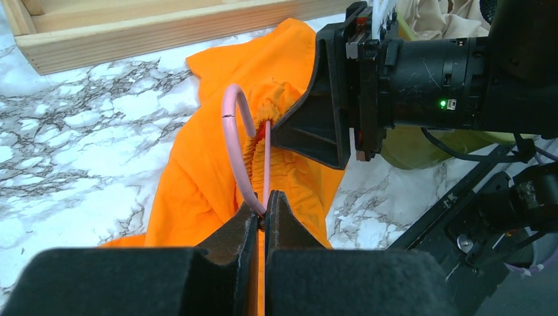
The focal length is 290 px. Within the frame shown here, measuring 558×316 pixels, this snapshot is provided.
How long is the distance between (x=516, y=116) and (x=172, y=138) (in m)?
0.361

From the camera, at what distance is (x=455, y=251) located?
0.436m

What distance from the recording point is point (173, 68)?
427 millimetres

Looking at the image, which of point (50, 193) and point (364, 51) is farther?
point (50, 193)

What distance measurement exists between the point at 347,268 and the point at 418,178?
494 millimetres

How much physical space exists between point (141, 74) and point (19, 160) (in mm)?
181

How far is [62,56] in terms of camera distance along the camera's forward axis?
14.22 inches

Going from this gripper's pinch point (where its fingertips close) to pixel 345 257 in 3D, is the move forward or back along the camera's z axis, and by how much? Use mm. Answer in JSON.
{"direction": "back", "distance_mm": 116}

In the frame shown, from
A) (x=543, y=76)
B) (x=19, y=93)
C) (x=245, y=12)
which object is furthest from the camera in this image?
(x=245, y=12)

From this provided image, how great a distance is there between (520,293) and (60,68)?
74.5 centimetres

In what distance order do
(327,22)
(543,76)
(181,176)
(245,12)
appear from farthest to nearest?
(327,22), (245,12), (181,176), (543,76)

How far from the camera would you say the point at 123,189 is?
344 millimetres

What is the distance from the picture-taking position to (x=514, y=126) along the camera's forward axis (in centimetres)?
15.8

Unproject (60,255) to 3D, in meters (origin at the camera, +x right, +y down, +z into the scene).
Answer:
(-0.026, 0.011, 0.033)

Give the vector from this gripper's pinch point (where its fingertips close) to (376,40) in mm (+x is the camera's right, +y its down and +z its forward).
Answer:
(60, -86, 9)

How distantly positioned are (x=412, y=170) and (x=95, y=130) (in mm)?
478

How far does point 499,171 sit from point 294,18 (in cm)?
47.9

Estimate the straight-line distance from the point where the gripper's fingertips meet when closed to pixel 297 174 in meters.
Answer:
0.141

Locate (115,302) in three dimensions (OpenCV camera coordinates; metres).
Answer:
(-0.018, 0.015, 0.030)

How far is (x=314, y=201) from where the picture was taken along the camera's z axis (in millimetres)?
291

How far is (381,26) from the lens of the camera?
0.561ft

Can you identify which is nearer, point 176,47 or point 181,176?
point 181,176

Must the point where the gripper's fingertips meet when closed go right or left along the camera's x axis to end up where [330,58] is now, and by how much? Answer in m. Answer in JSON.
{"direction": "right", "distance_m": 0.036}

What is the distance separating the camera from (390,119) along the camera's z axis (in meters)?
0.188

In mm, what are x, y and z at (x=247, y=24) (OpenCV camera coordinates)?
(-57, -230, 477)

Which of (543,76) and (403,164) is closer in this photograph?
(543,76)

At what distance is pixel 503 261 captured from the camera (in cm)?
45.3
